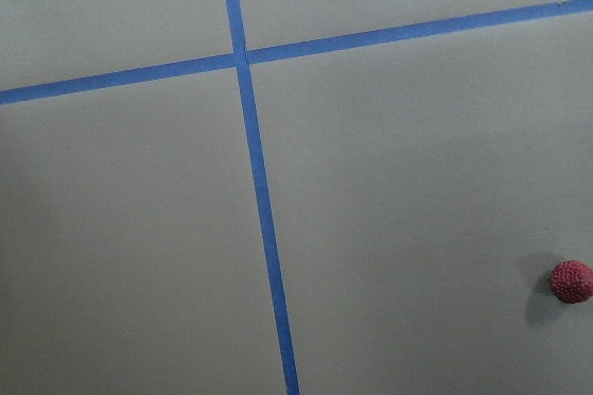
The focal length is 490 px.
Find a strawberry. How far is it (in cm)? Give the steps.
Pixel: (572, 279)
Edges: (573, 260), (573, 304)
Size in pixels = 304 − 260 = 44 px
Actual size ≈ 3.1 cm
Distance = focal length × actual size / size in pixels = 490 × 3.1 / 44 = 34.5 cm
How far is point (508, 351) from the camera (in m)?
0.378
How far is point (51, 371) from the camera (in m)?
0.382
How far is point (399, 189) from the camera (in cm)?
36.9
